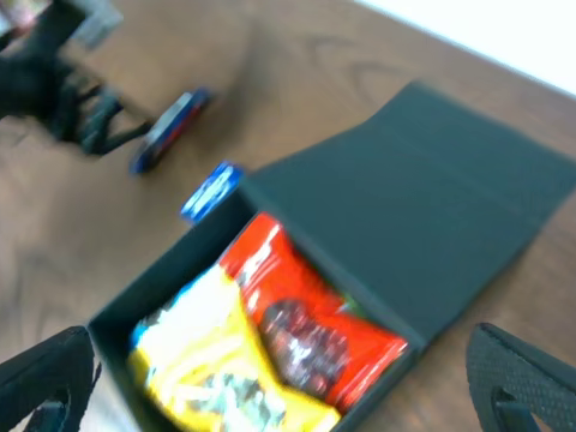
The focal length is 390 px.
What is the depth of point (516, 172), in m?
0.369
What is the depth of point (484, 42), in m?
0.446
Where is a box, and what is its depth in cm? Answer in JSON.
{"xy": [414, 202], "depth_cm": 35.1}
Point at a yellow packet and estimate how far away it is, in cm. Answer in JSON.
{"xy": [211, 383], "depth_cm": 28.9}
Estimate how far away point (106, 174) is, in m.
0.515
